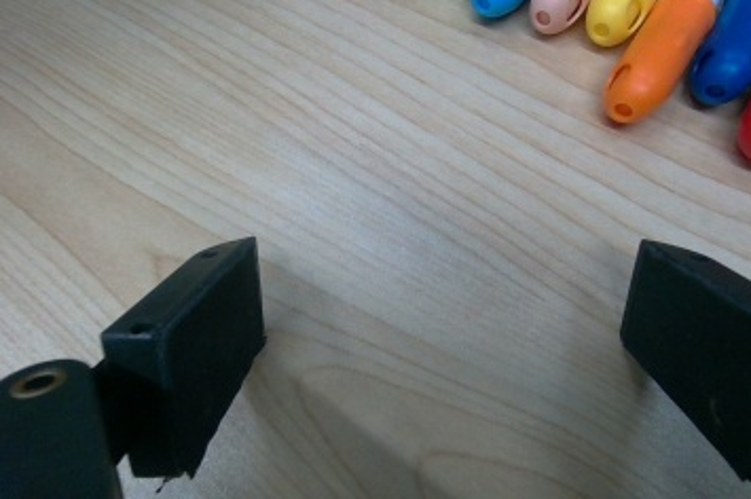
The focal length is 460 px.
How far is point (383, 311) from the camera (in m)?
0.10
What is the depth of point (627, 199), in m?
0.12
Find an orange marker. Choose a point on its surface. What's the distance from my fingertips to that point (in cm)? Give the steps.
Where the fingertips would meet: pixel (433, 271), depth ≈ 11.2 cm
Orange marker: pixel (654, 62), depth ≈ 11.9 cm
Forward = object depth - fingertip depth = 11.9 - 11.2 = 0.7 cm
Right of the fingertips ≈ 5.8 cm
Down from the fingertips ≈ -5.4 cm
Distance = √(forward² + right² + down²) = √(0.7² + 5.8² + (-5.4)²) = 8.0 cm
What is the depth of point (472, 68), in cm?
14.0
